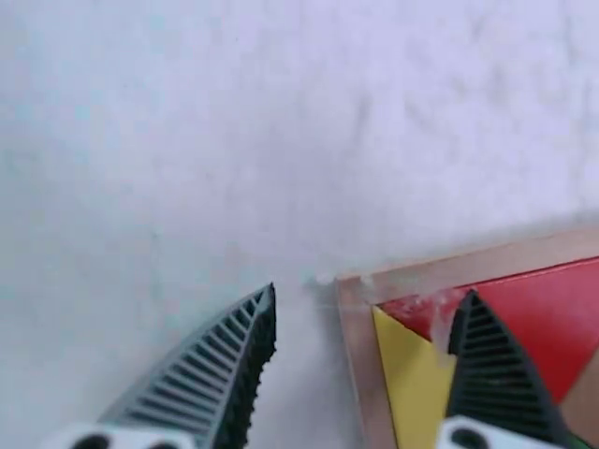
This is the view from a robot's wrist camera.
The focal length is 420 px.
[request] Guess how far the surface at 585,206 is from the lens. (Unit: cm) Use a full sentence.
[reply] The photo places the surface at 585,206 at a depth of 14.3 centimeters.
[request] What's the distance from my viewpoint to the surface at 16,50? (Unit: cm) Use a full sentence.
[reply] From the viewpoint of this photo, the surface at 16,50 is 12.4 centimeters away.
[request] Check: the surface at 243,90 nearer than 30 centimeters to camera? (Y/N)
[reply] Y
[request] In this picture, how far from the camera is the surface at 217,234? (Unit: cm) Use a full sentence.
[reply] The photo places the surface at 217,234 at a depth of 13.2 centimeters.
[request] The surface at 243,90 is how far from the surface at 585,206? (Unit: cm) Use a full sentence.
[reply] Taking depth into account, the surface at 585,206 and the surface at 243,90 are 11.9 centimeters apart.
[request] Could you estimate how far the surface at 40,130 is from the camera? (Unit: cm) Tell me briefly.
[reply] The surface at 40,130 sits 12.6 centimeters from the camera.
[request] What's the z-distance of the surface at 12,142 from the camera? (Unit: cm) Use a full sentence.
[reply] From the viewpoint of this photo, the surface at 12,142 is 12.5 centimeters away.
